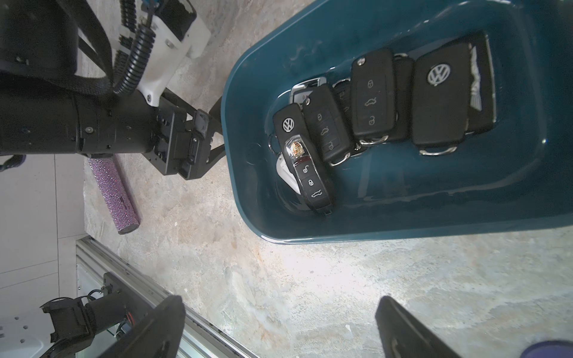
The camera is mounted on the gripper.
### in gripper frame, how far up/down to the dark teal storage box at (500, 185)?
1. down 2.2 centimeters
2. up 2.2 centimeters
2

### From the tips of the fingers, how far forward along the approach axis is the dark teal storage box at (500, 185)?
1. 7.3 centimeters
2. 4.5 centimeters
1

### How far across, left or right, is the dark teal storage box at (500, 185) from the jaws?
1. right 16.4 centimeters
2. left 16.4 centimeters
1

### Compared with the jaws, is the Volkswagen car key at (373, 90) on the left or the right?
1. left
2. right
2

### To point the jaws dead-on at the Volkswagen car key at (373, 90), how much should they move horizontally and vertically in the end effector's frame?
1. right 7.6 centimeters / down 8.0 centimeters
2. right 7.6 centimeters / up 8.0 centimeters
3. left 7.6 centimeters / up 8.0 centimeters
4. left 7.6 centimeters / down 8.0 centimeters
2

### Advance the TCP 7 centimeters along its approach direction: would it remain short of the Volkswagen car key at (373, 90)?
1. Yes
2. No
1

